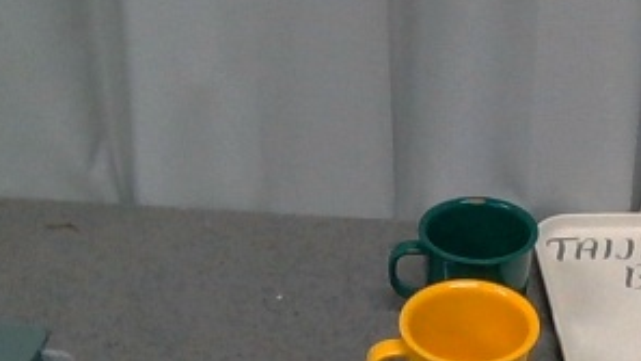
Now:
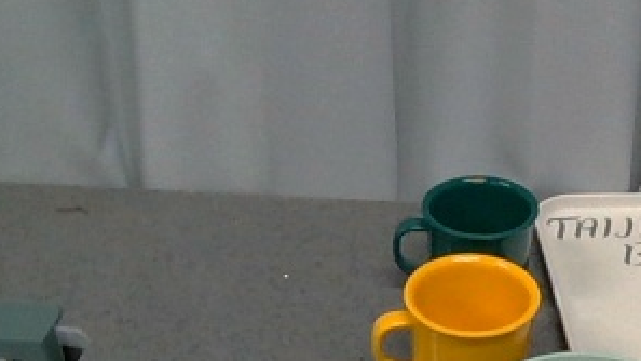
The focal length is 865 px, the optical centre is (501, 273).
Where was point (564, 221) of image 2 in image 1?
[564, 242]
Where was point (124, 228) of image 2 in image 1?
[114, 245]
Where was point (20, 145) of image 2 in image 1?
[10, 160]
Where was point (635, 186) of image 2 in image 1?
[637, 206]
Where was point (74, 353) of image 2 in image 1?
out of view
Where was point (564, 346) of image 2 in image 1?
out of view
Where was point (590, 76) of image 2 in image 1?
[591, 95]
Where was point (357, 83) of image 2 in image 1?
[353, 99]
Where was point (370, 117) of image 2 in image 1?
[366, 134]
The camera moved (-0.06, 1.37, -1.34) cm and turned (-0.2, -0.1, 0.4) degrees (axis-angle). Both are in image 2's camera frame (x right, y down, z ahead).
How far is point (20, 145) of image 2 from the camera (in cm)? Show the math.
In image 1: (10, 160)
Lens distortion: small
Corrected for the turn = (10, 160) rotated by (0.2, 0.1, -0.4) degrees = (11, 160)
Shift in y = 160 - 145 = 15 px
Pixels from centre = 160 - 273 = -113 px
Depth = (focal length × move down - pixels from centre × move ahead) / shift = (865 × 1.37 - (-113) × (-1.34)) / 15 = (1185.05 - 151.42) / 15 = 1033.63 / 15 = 68.9 cm
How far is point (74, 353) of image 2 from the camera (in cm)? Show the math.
In image 1: out of view, so can't triangulate
Estimated depth ≈ 55.6 cm
